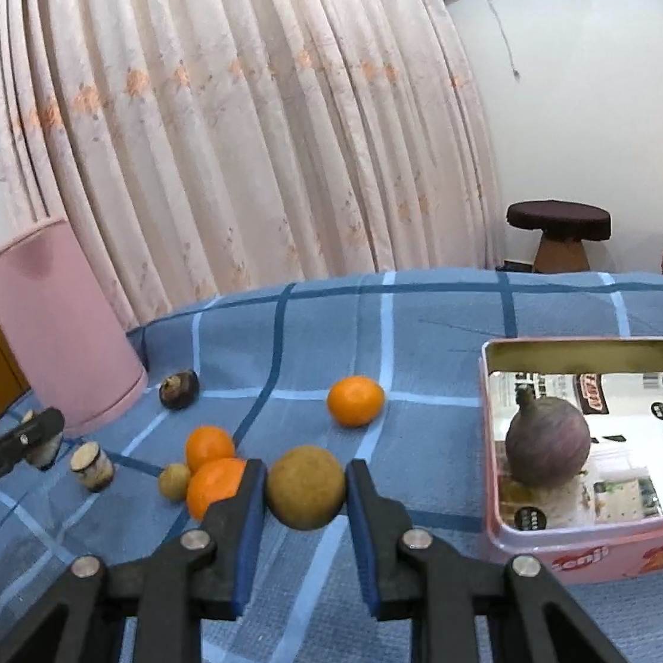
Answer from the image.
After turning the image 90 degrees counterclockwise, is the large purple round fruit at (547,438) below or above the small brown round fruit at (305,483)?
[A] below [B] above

[B]

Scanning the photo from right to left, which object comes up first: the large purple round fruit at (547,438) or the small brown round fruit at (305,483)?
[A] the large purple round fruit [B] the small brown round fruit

[A]

